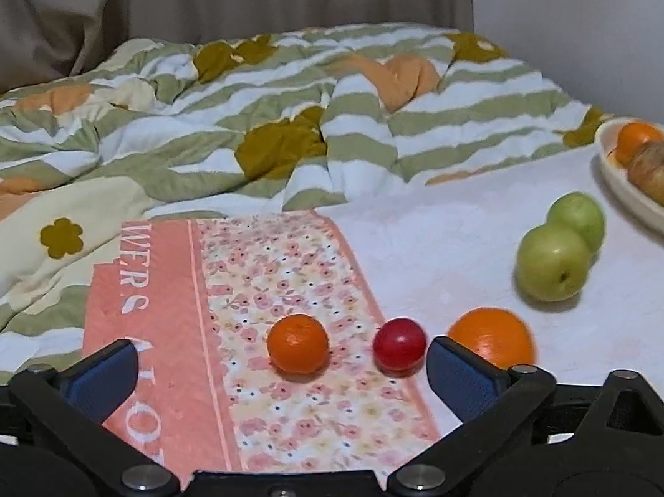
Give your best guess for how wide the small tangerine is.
About 37 millimetres.
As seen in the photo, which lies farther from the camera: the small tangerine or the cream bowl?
The cream bowl.
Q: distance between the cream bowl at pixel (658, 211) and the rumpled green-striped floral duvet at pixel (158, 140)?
About 770 millimetres.
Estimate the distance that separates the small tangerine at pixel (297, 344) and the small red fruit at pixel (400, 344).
About 59 millimetres.
